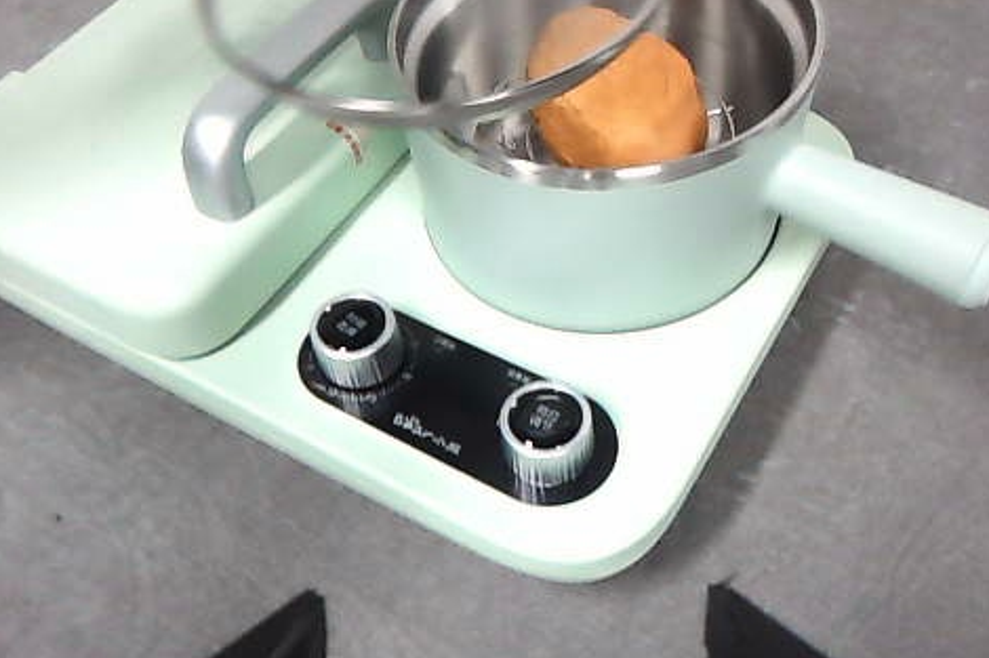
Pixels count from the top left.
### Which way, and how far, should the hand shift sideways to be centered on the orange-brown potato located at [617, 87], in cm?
right by 3.7

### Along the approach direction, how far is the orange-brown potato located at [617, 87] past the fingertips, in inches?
9.7

